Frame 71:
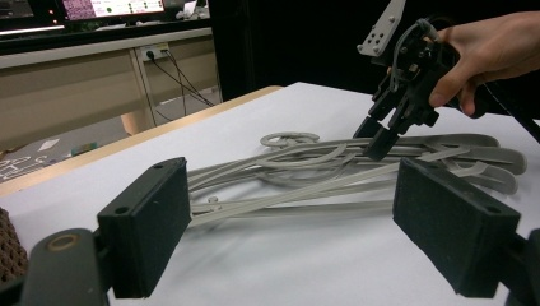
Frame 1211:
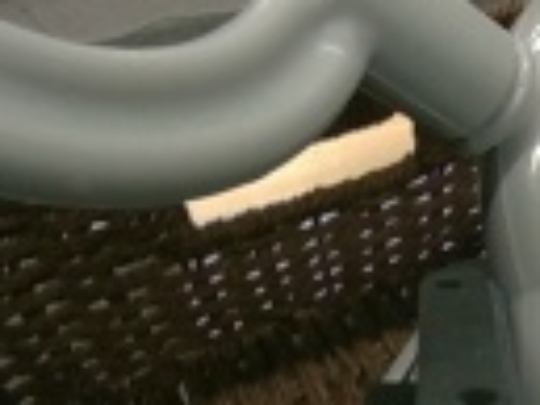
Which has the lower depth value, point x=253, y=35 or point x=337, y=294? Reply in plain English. Of point x=253, y=35 and point x=337, y=294, the shallower in depth is point x=253, y=35.
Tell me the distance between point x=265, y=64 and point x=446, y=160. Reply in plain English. The distance of point x=265, y=64 from point x=446, y=160 is about 255 mm.
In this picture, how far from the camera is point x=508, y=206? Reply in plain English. Along the camera's viewing axis, point x=508, y=206 is 101 mm out.
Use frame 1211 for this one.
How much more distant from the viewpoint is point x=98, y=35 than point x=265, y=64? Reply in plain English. The difference in camera distance, point x=98, y=35 minus point x=265, y=64, is 1636 mm.
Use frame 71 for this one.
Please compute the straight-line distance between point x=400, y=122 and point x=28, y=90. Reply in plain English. Between point x=400, y=122 and point x=28, y=90, the distance is 1607 mm.
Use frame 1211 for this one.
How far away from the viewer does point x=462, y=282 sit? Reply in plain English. Point x=462, y=282 lies at roughly 105 mm from the camera.
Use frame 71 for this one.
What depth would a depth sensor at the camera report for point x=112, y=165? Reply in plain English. Point x=112, y=165 lies at roughly 408 mm from the camera.
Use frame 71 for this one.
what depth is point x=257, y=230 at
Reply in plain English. The depth of point x=257, y=230 is 275 mm.
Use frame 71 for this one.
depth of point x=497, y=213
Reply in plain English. The depth at point x=497, y=213 is 64 mm.
